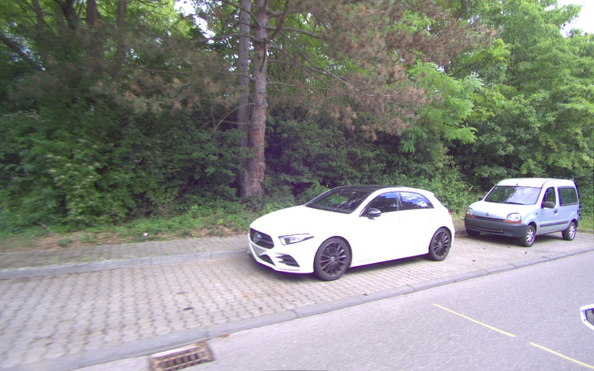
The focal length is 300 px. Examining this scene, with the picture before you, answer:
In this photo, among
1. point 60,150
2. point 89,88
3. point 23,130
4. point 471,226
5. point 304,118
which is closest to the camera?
point 89,88

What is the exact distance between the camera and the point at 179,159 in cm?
789

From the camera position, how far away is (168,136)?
7.60 meters

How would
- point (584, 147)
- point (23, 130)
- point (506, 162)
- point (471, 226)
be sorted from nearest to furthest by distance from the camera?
point (23, 130) → point (471, 226) → point (584, 147) → point (506, 162)

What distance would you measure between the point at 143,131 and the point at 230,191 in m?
2.68

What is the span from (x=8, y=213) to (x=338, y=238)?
6.51 meters

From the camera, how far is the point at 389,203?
5.49 m

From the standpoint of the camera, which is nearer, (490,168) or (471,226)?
(471,226)

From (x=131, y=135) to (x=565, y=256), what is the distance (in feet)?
34.1

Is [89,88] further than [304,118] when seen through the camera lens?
No

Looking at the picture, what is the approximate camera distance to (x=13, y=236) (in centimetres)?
567

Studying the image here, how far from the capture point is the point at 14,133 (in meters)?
6.03

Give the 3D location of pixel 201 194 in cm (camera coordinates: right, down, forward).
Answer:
(-282, 19, 875)

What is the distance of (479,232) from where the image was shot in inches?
376

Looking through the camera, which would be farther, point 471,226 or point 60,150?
point 471,226

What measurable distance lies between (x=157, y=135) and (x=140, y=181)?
3.81 feet

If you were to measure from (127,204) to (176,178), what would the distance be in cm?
136

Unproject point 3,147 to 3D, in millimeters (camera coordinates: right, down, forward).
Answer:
(-5821, -764, 6002)

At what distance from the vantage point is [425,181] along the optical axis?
13.0 meters

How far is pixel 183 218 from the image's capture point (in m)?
7.34

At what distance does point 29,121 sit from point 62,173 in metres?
1.36

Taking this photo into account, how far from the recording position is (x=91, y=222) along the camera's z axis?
6.58m

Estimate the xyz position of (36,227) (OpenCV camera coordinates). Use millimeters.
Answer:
(-5295, 764, 6132)
